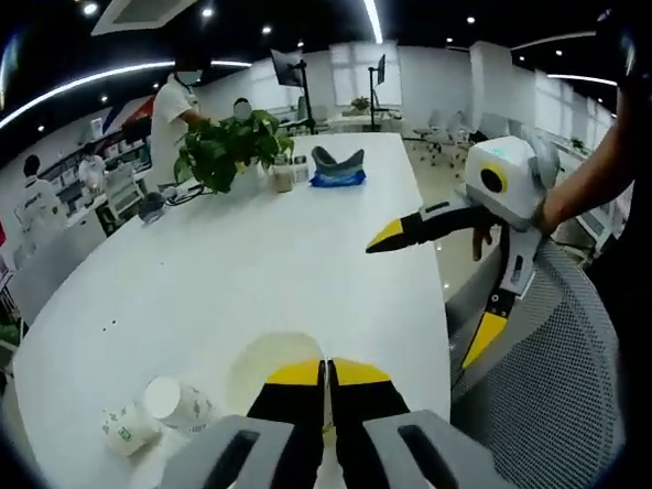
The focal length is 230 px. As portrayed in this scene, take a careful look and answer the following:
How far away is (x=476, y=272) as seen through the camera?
0.276 m

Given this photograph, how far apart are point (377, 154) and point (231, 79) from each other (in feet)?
19.562

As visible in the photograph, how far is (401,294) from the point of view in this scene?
0.341 m

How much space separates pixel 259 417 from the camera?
5.9cm

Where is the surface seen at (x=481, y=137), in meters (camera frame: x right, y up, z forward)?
(1.931, 1.341, 2.182)

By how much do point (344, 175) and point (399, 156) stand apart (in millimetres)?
453

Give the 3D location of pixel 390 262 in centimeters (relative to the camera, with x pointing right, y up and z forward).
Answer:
(11.5, -3.2, 40.5)

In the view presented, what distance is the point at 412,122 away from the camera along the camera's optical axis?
460.2cm

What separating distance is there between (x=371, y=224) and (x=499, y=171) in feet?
1.270

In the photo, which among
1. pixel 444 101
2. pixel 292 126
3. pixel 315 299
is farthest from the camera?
pixel 444 101

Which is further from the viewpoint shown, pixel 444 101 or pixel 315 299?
pixel 444 101

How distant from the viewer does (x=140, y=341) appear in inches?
11.25

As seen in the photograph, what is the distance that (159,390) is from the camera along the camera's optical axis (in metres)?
0.150

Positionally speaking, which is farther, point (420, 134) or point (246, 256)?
point (420, 134)

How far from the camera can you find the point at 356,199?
2.090 feet

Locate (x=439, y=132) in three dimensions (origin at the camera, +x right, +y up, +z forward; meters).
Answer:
(2.169, 2.137, 3.684)

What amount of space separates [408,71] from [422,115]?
3.689ft

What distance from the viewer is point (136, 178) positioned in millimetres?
2130

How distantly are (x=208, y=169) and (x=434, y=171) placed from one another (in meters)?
3.339

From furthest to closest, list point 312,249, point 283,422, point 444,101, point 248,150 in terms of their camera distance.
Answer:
point 444,101 > point 248,150 > point 312,249 > point 283,422

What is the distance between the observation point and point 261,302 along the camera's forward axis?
1.171 feet

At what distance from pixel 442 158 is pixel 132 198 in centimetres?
481.1

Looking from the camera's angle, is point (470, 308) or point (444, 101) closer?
point (470, 308)
